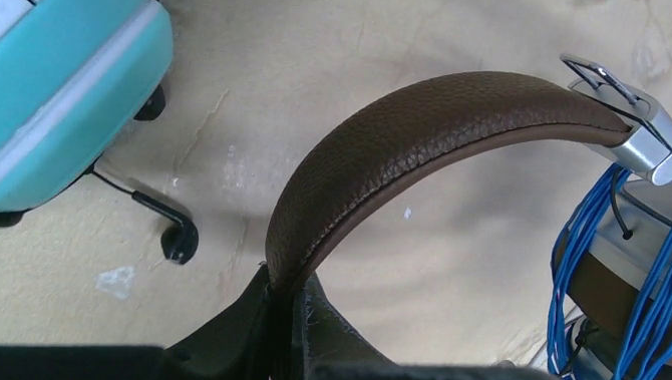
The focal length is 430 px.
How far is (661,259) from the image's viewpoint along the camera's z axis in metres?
0.145

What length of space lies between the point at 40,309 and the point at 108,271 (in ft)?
0.101

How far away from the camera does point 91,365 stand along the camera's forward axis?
31mm

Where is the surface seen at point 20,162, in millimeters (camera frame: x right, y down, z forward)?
(-62, -5, 81)

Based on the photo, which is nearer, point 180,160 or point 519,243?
point 180,160

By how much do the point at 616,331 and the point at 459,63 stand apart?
133 millimetres

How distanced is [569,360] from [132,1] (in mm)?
204

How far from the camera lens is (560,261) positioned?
17.8 centimetres

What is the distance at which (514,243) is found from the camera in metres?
0.307

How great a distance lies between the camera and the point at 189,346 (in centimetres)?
7.5

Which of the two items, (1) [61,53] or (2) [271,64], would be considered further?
(2) [271,64]

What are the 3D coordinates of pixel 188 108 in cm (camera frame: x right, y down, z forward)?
(-5.7, -3.1, 16.4)

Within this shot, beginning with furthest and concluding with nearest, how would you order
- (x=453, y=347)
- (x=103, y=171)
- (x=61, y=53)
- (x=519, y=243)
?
(x=453, y=347) → (x=519, y=243) → (x=103, y=171) → (x=61, y=53)

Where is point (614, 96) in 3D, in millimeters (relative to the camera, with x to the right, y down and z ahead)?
(78, -26, 124)

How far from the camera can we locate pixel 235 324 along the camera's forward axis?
0.089 m

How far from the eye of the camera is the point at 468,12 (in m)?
0.205

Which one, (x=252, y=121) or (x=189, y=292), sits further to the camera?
(x=189, y=292)

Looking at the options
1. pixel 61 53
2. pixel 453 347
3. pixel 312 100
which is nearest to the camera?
pixel 61 53

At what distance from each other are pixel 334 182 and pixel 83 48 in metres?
0.061

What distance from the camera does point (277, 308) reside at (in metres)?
0.103

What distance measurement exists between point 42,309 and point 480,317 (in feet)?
0.944

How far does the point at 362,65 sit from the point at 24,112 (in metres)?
0.140

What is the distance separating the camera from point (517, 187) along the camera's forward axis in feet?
0.923
